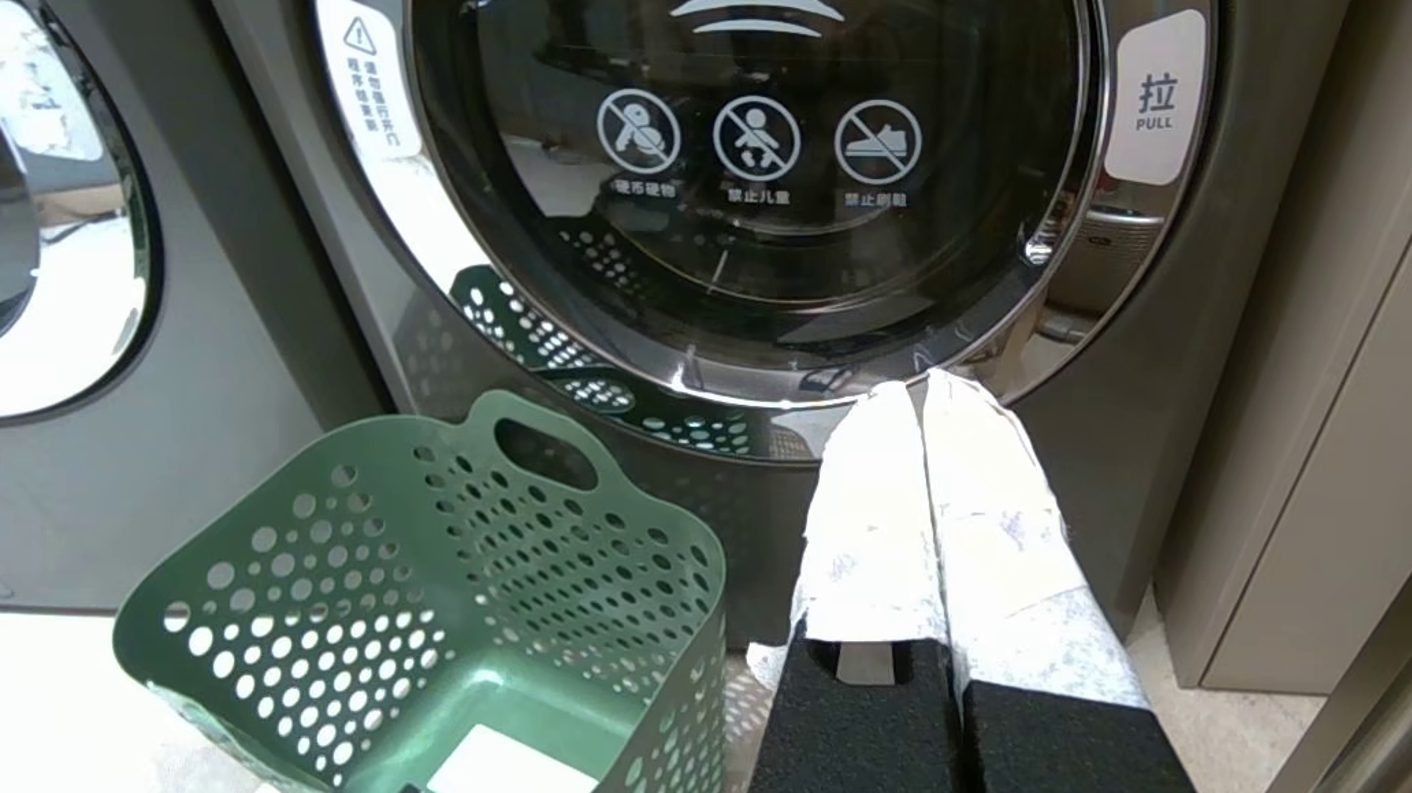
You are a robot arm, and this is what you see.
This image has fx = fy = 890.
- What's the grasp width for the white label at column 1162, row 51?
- about 0.049 m
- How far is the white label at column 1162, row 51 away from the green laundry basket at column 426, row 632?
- about 0.800 m
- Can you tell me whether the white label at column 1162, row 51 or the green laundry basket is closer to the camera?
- the white label
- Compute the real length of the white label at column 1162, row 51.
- about 0.094 m
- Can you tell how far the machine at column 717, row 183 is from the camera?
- about 0.572 m
